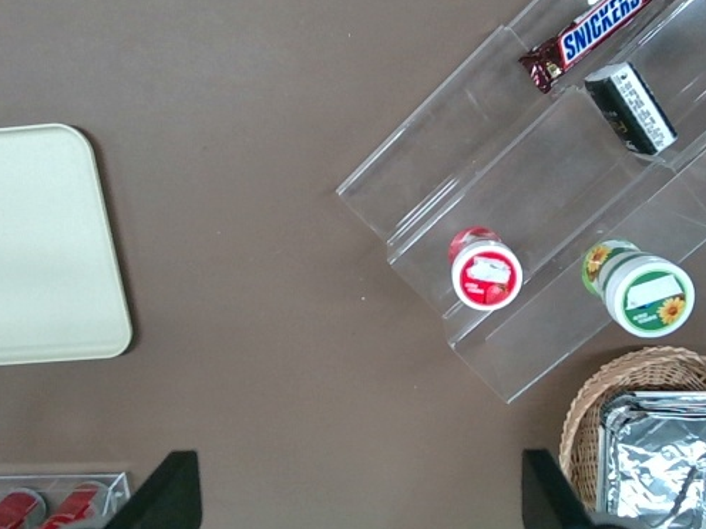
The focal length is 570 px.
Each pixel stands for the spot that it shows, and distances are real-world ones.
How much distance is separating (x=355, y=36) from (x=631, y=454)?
0.505m

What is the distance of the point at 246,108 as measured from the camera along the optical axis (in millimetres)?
568

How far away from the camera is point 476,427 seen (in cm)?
63.8

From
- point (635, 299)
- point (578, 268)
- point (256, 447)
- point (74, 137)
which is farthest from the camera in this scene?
point (256, 447)

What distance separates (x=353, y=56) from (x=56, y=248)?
373 mm

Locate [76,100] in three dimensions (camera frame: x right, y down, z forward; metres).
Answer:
(-0.271, -0.162, 0.584)

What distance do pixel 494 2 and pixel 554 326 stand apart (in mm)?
319

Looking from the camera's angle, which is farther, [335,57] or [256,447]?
[256,447]

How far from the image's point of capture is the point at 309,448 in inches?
26.25

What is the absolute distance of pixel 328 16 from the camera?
1.759 ft

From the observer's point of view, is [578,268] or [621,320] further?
[578,268]

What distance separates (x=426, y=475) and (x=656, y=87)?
0.487m

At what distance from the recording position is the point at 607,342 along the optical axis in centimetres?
59.9

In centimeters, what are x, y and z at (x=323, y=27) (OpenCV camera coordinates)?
(-2.7, -22.5, 53.9)

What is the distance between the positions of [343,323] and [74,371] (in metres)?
0.313

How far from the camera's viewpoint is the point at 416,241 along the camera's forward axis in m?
0.561

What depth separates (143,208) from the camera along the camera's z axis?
1.997ft

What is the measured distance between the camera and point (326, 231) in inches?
23.40

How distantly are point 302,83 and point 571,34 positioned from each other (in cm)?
25.1

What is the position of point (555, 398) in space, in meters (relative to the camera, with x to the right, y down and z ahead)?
(0.229, 0.152, 0.623)

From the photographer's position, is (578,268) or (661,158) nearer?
(661,158)

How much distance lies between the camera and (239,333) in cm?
63.6

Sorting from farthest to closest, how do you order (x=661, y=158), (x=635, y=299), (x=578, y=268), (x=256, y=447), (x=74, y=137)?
(x=256, y=447) → (x=74, y=137) → (x=578, y=268) → (x=661, y=158) → (x=635, y=299)
